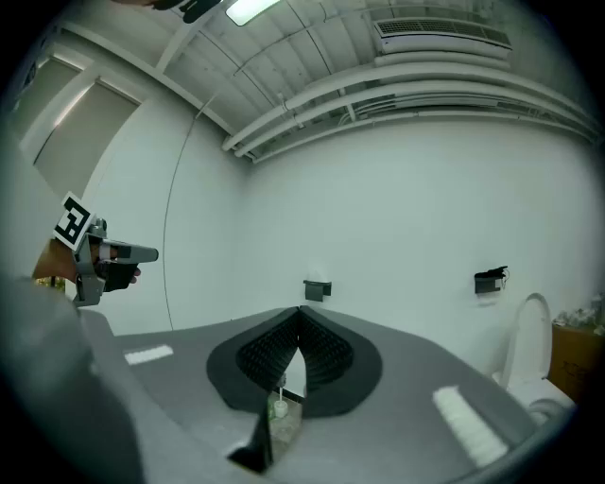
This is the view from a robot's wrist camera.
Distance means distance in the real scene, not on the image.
Going straight from point (172,269) to point (372,197) covers 2.00 metres.
Going straight from point (324,245) to point (256,169) covers 1.60 metres.
Going straight from point (204,302) to point (360,115) covers 2.71 metres.
The range from the camera to point (372,197) is 1.07 metres.
Between point (204,302) and point (324,245), the one that lies farther from the camera is point (204,302).
Point (172,269) lies at roughly 1.14 metres from the camera.
The estimated depth of point (256,169) from the camera is 1.97 metres.
